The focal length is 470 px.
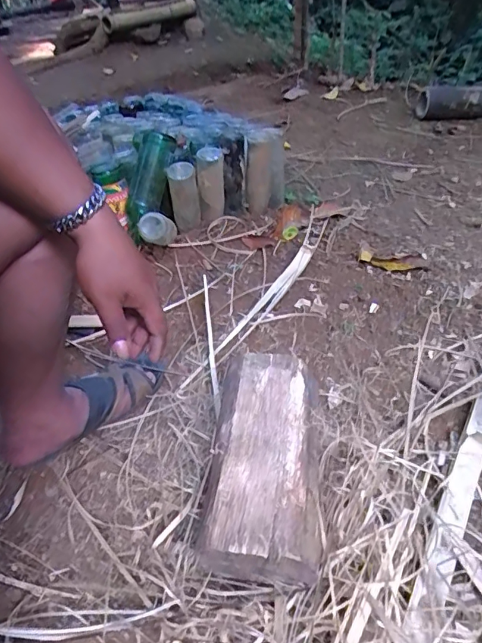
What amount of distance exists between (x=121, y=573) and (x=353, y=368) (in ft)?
1.470

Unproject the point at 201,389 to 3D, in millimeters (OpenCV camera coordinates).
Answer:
(-64, 111, 760)

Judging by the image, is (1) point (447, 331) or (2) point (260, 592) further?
(1) point (447, 331)

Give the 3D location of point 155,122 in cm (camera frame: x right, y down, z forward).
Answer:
(-22.9, -53.0, 124.8)

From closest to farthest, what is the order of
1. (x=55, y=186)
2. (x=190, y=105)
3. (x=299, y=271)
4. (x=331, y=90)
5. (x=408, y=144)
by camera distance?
(x=55, y=186) → (x=299, y=271) → (x=190, y=105) → (x=408, y=144) → (x=331, y=90)

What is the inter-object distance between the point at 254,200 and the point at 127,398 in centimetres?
60.6

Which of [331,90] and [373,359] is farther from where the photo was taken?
[331,90]

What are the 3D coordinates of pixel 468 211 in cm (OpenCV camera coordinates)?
(55.2, -26.6, 113.6)

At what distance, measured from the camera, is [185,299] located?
90.5 cm

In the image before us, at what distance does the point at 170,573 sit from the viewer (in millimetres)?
547

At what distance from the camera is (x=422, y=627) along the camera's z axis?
48.7cm

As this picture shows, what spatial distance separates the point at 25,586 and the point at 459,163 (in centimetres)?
145.7

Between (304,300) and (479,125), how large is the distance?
1.135 m

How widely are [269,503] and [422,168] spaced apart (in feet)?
3.914

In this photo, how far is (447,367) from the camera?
76.6 centimetres

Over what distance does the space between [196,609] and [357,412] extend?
1.133 ft

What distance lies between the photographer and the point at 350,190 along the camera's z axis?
128.9 cm

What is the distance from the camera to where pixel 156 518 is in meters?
0.600

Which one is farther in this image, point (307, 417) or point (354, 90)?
point (354, 90)

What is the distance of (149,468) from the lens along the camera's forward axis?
687mm

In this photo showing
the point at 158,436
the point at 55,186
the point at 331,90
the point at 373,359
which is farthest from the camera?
the point at 331,90

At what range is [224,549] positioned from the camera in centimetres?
46.8

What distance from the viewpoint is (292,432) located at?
1.814ft
